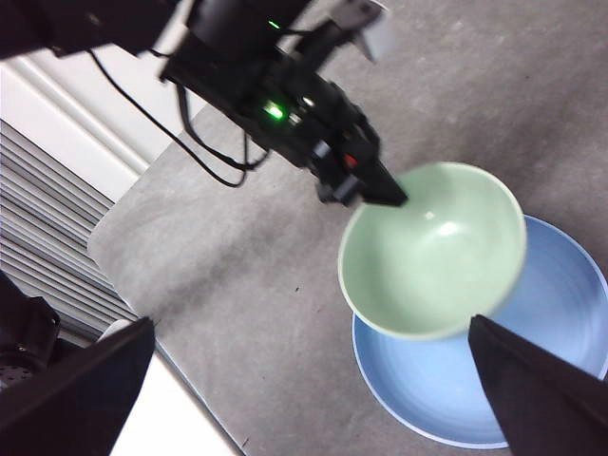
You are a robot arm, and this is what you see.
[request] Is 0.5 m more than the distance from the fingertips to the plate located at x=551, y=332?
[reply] yes
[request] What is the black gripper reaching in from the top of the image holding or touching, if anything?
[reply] It is holding a pale green dish by its rim.
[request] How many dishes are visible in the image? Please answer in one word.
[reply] Two
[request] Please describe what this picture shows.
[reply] A black robotic arm with cables holds a pale green dish over a blue dish on a grey surface, with dark gripper fingers visible at the lower edge of the view.
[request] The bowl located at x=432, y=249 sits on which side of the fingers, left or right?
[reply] right
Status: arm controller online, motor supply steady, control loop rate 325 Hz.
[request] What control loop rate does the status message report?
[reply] 325 Hz
